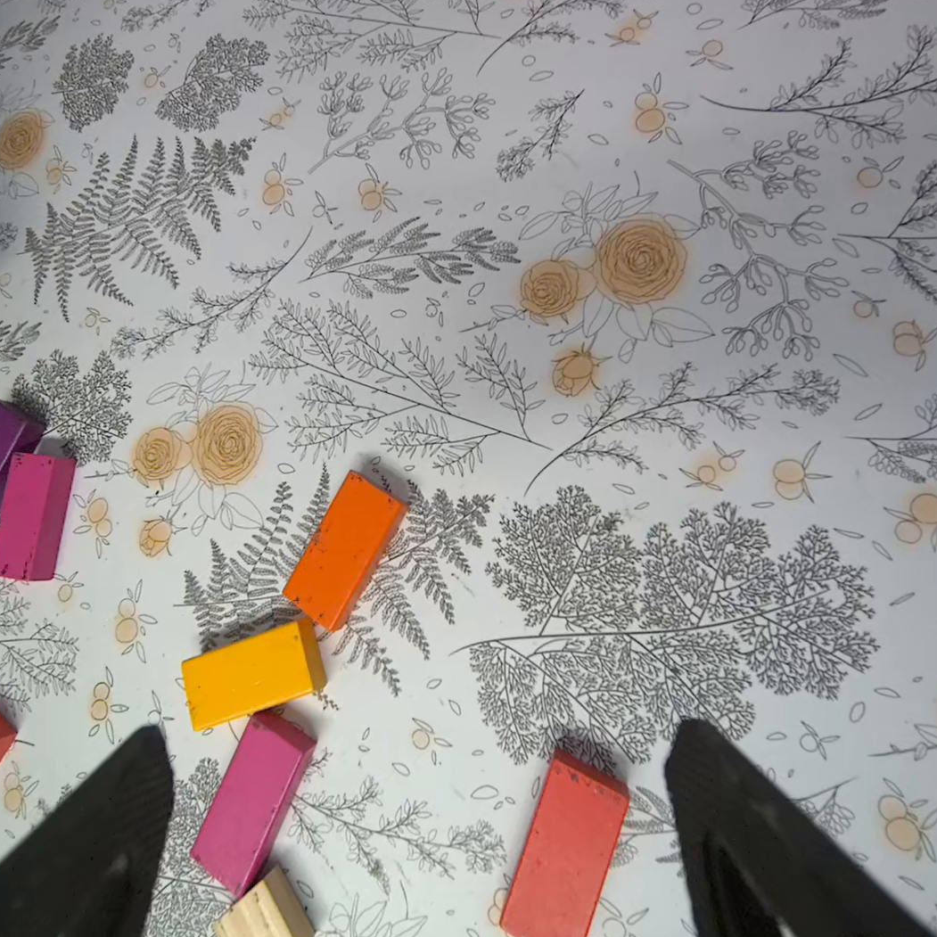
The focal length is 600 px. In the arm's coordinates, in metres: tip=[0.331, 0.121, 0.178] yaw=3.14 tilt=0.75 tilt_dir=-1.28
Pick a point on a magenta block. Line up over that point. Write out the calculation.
Magenta block: at (274, 754)
Where the gripper would land: (520, 646)
Error right in the image ~ -0.103 m
Error up in the image ~ -0.043 m
Image right, in the arm's axes = (cos(yaw), sin(yaw)) = (cos(3.14), sin(3.14)) = (-1.000, 0.002)
Image up, in the arm's axes = (-sin(yaw), cos(yaw)) = (-0.002, -1.000)
Move = error right * image right + error up * image up = -0.103 * (-1.000, 0.002) + (-0.043) * (-0.002, -1.000) = (0.103, 0.043) m
New position = tip + move = (0.331, 0.121) + (0.103, 0.043) = (0.434, 0.164) m
Distance to move = sqrt(0.103**2 + 0.043**2) = 0.112 m
Lined up before moving (within 0.02 m)? 0.112 >= 0.02, so no
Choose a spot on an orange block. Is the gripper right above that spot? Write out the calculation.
Orange block: at (363, 516)
Where the gripper would land: (520, 646)
Error right in the image ~ -0.065 m
Error up in the image ~ 0.050 m
Image right, in the arm's axes = (cos(yaw), sin(yaw)) = (cos(3.14), sin(3.14)) = (-1.000, 0.002)
Image up, in the arm's axes = (-sin(yaw), cos(yaw)) = (-0.002, -1.000)
Move = error right * image right + error up * image up = -0.065 * (-1.000, 0.002) + 0.050 * (-0.002, -1.000) = (0.065, -0.050) m
New position = tip + move = (0.331, 0.121) + (0.065, -0.050) = (0.396, 0.071) m
Distance to move = sqrt(0.065**2 + (-0.050)**2) = 0.082 m
Lined up (within 0.02 m)? 0.082 >= 0.02, so no
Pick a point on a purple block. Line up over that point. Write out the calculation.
Purple block: at (6, 435)
Where the gripper would land: (520, 646)
Error right in the image ~ -0.270 m
Error up in the image ~ 0.093 m
Image right, in the arm's axes = (cos(yaw), sin(yaw)) = (cos(3.14), sin(3.14)) = (-1.000, 0.002)
Image up, in the arm's axes = (-sin(yaw), cos(yaw)) = (-0.002, -1.000)
Move = error right * image right + error up * image up = -0.270 * (-1.000, 0.002) + 0.093 * (-0.002, -1.000) = (0.270, -0.094) m
New position = tip + move = (0.331, 0.121) + (0.270, -0.094) = (0.601, 0.027) m
Distance to move = sqrt(0.270**2 + (-0.094)**2) = 0.286 m
Lined up before moving (within 0.02 m)? 0.286 >= 0.02, so no
